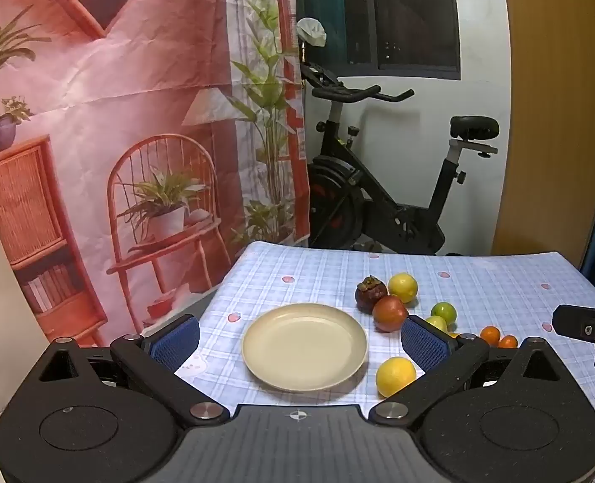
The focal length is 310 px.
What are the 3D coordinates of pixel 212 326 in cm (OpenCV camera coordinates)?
(-15.5, 15.5, 53.9)

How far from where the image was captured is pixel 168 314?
104.5 centimetres

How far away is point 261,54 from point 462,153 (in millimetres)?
1028

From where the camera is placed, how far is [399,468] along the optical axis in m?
0.042

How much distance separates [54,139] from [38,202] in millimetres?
169

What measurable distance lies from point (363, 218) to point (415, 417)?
1486 mm

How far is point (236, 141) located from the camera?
1.109 m

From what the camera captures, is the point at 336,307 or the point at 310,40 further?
the point at 310,40

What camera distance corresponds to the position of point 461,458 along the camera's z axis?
0.040 meters

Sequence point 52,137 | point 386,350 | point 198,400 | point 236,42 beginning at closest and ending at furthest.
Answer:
1. point 198,400
2. point 386,350
3. point 52,137
4. point 236,42

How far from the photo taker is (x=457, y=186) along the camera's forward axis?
1398 mm

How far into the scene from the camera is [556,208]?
26.11 inches

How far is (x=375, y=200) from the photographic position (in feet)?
4.574

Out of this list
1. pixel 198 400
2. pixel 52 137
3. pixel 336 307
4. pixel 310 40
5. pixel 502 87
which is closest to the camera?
pixel 198 400

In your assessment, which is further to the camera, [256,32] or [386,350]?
[256,32]

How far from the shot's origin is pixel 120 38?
0.654 m

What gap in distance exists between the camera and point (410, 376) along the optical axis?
36.5 cm

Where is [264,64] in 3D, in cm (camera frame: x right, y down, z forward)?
(-13.6, -70.3, 109.9)

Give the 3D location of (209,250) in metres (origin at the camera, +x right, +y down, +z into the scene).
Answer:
(-0.332, 0.035, 1.140)

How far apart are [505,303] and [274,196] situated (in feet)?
3.314

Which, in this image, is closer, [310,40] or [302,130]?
[302,130]

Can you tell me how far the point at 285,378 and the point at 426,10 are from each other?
5.856ft

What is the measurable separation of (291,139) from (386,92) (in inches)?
23.39
